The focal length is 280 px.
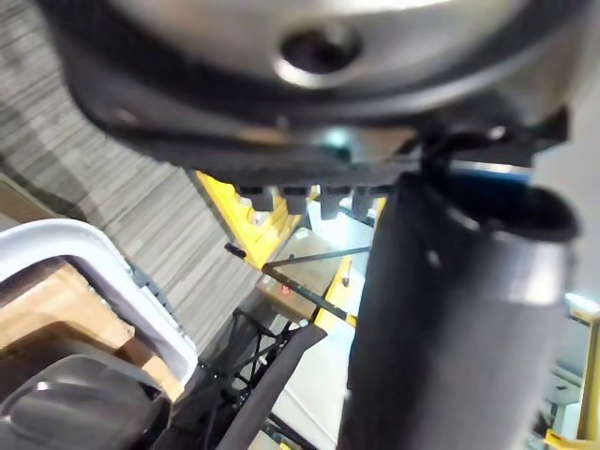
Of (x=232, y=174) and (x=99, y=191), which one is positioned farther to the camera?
(x=99, y=191)

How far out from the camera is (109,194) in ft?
2.568

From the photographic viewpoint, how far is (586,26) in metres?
0.039

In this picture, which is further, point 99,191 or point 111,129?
point 99,191

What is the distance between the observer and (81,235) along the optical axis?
0.818 ft

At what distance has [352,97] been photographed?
45 millimetres

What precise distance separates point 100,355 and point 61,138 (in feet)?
2.020

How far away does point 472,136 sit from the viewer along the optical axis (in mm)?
49

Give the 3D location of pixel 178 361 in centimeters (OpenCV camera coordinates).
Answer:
(-20.0, 17.9, 41.8)

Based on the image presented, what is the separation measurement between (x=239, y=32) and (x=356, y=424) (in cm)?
8.5

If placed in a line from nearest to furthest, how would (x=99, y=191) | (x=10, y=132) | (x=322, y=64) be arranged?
1. (x=322, y=64)
2. (x=10, y=132)
3. (x=99, y=191)

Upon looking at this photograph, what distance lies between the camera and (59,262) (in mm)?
242

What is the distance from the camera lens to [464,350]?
0.152ft

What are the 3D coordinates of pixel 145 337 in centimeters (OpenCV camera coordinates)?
(-22.0, 12.8, 36.9)

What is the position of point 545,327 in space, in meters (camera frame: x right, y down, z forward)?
(0.037, 0.014, 0.044)

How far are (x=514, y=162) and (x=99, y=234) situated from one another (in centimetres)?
32.9

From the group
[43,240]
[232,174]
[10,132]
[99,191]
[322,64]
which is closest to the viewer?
[322,64]

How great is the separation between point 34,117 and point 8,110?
4.4 cm

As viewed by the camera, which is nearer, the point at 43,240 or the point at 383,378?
the point at 383,378

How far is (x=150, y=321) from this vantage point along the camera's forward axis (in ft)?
1.182

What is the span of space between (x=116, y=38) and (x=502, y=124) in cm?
6.4

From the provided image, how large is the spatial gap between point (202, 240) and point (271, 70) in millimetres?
1283

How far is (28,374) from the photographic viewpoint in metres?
0.217
